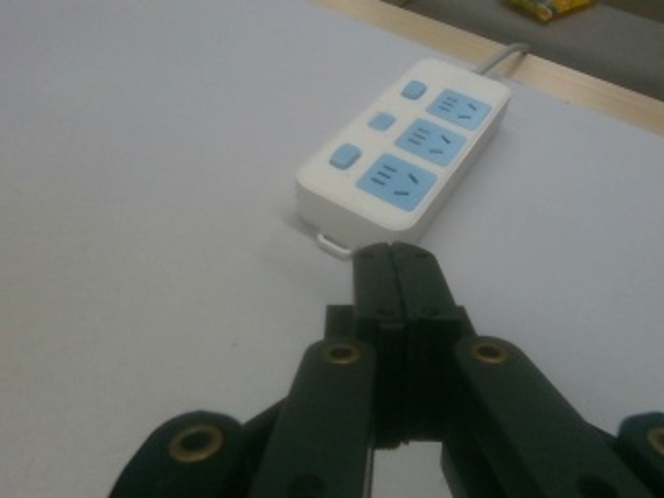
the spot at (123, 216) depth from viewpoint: 25.6 centimeters
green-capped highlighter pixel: Green-capped highlighter not visible
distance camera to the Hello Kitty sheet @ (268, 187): Not visible
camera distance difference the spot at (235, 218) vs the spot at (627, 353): 4.4 centimeters
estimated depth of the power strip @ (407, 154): 25.5 centimeters
